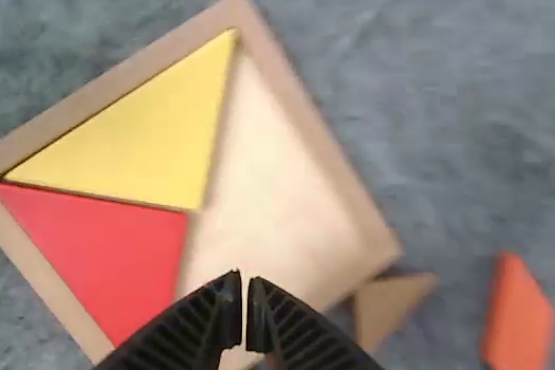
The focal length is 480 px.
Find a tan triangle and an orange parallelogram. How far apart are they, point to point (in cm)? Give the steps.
Tan triangle: at (390, 300), depth ≈ 19.7 cm
Orange parallelogram: at (517, 331), depth ≈ 20.8 cm
Difference in the image plane ≈ 5.9 cm
Depth difference = 20.8 − 19.7 = 1.1 cm
Straight-line distance = √(difference in the image plane² + depth difference²) = √(5.9² + 1.1²) = 6.0 cm
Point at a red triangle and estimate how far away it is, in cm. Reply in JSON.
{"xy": [92, 248], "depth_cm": 17.5}
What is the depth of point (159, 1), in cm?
18.6
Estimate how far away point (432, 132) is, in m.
0.207
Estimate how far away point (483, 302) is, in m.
0.214
